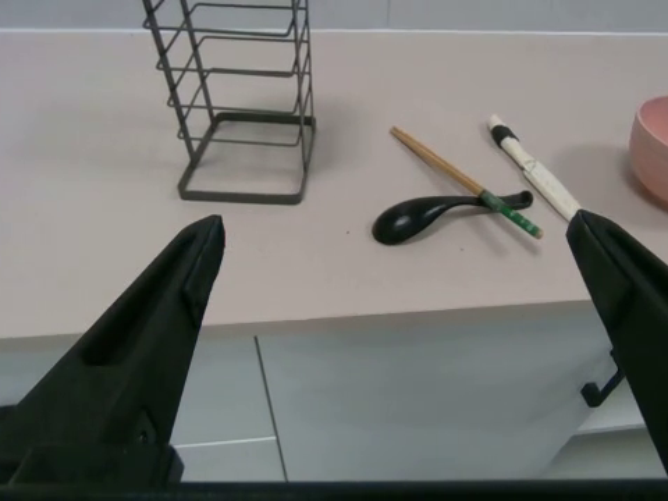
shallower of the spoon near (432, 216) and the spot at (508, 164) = the spoon near (432, 216)
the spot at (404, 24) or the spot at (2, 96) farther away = the spot at (404, 24)
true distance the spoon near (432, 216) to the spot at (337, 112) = 24.2 centimetres
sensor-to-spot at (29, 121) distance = 55.0 centimetres
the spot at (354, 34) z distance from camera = 77.3 centimetres
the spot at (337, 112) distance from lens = 56.9 centimetres
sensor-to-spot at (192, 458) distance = 53.3 centimetres
